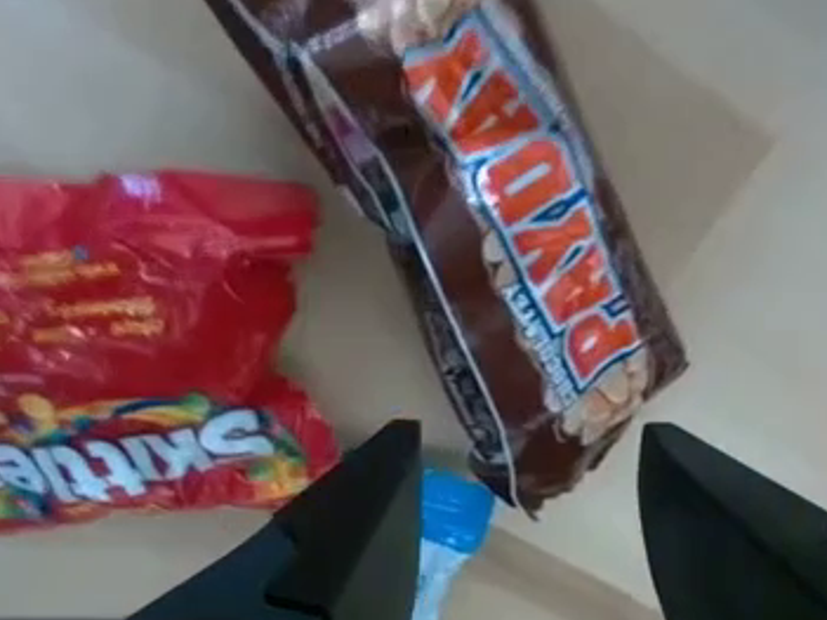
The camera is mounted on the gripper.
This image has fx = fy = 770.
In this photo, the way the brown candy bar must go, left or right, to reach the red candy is left.
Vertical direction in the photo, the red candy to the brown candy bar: up.
